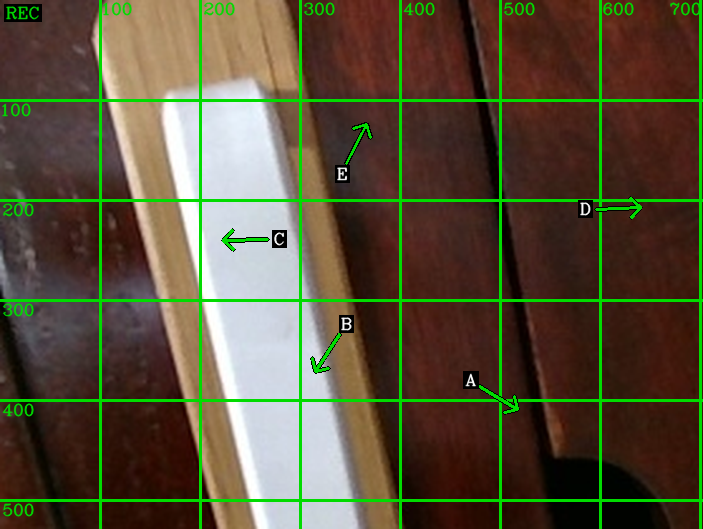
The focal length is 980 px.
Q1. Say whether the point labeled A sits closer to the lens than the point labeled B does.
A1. no

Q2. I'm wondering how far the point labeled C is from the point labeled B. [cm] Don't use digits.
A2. two centimetres

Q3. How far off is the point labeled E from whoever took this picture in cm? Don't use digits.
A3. fifteen centimetres

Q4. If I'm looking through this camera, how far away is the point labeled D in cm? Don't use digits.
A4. sixteen centimetres

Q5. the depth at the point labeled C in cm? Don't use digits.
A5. thirteen centimetres

